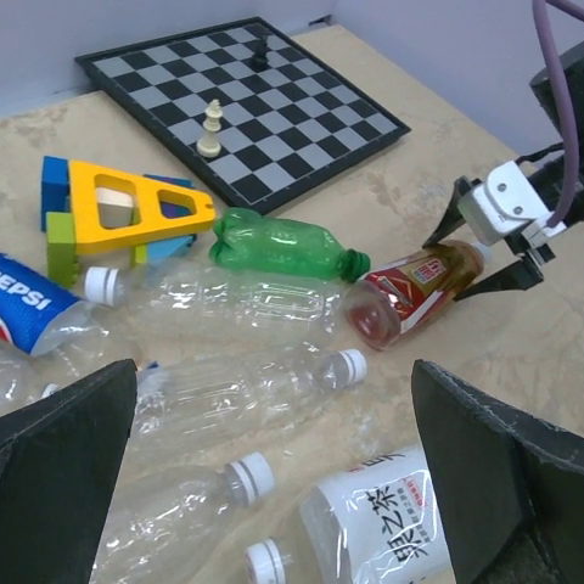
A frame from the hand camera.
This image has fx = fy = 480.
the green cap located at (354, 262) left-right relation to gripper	Right
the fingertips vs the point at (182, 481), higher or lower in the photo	Higher
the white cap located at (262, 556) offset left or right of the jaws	1.4 cm to the left
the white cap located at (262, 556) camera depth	28.9 cm
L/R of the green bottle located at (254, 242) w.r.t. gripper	Left
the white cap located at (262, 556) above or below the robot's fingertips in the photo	Below
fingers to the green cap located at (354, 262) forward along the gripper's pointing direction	26.5 cm
